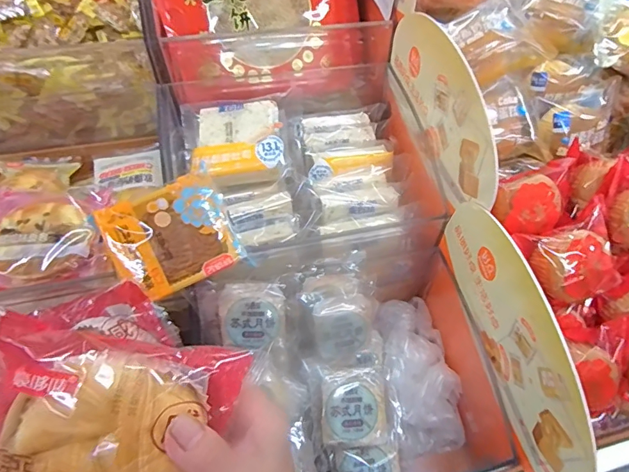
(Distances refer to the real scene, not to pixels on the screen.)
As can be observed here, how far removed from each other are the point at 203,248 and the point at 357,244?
0.559ft

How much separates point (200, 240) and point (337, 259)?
0.154 metres

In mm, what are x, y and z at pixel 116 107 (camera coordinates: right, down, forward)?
(-253, -164, 595)

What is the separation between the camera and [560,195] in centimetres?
44.4

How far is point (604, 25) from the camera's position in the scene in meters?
0.484

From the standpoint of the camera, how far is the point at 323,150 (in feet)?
1.976

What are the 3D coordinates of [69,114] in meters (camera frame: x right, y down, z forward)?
(-0.304, -0.151, 0.581)

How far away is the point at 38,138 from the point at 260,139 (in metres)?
0.303

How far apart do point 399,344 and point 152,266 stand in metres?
0.297

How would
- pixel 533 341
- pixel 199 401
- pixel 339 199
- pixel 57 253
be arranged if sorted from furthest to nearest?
1. pixel 339 199
2. pixel 57 253
3. pixel 533 341
4. pixel 199 401

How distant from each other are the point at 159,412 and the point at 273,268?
264mm

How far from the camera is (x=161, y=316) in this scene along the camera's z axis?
0.410 metres

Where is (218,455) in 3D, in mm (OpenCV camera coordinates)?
(-52, 119, 238)

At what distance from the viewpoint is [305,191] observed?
549 mm

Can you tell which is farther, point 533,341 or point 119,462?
point 533,341

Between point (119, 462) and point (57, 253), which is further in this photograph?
point (57, 253)

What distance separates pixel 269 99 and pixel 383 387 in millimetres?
373

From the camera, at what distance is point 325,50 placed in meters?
0.638

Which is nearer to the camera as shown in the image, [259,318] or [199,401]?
[199,401]

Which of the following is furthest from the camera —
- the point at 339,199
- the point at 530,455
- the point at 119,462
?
the point at 339,199

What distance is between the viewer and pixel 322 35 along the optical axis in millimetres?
626

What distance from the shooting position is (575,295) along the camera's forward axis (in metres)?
0.415

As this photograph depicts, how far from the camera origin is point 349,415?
1.441ft
